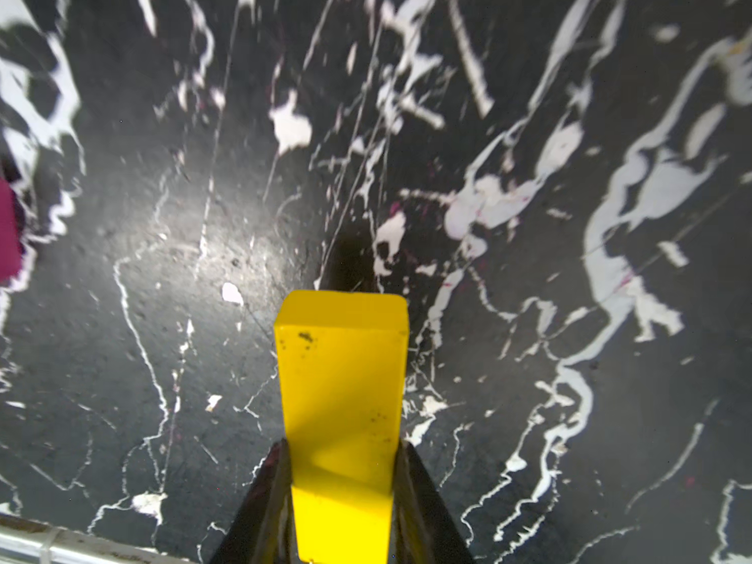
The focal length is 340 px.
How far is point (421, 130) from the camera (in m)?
0.091
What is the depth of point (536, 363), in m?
0.113
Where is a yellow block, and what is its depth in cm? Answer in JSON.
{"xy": [340, 333], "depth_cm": 7.2}
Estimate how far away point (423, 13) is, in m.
0.082
